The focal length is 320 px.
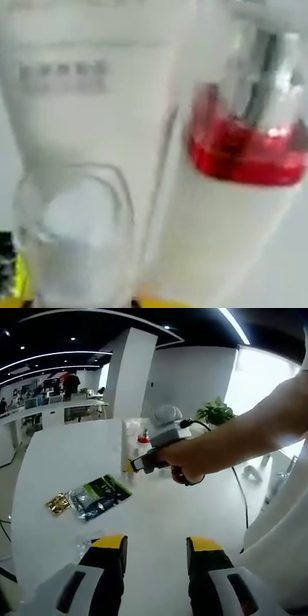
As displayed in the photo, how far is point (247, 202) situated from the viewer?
0.089 m

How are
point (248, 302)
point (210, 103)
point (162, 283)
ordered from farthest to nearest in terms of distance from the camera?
point (248, 302) > point (162, 283) > point (210, 103)

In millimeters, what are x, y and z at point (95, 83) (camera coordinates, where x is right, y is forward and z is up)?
(-14, 74, 17)

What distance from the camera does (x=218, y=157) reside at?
86mm

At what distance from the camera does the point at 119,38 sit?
0.069 m

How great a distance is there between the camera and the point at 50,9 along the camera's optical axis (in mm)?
63

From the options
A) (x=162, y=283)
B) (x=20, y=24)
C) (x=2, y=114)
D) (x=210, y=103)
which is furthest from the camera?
(x=2, y=114)

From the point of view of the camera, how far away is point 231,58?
0.257ft

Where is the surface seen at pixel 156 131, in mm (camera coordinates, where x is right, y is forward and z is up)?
(1, 87, 6)

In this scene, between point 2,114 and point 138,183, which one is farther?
point 2,114

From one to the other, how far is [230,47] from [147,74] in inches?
0.92

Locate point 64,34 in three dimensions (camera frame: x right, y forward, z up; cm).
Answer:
(-1.9, 6.7, 2.8)

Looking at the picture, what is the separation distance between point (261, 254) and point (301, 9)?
2629mm

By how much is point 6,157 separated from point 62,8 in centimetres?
21.6

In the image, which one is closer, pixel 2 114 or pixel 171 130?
pixel 171 130

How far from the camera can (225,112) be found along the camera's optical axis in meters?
0.084

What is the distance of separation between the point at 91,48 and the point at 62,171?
3.5 centimetres

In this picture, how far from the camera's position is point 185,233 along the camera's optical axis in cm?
10.2

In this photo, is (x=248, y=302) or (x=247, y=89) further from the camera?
(x=248, y=302)

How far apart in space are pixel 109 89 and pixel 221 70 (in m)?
0.030

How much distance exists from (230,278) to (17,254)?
0.134m

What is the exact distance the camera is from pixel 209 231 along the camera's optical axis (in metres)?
0.099

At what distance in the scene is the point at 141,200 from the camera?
0.099 metres
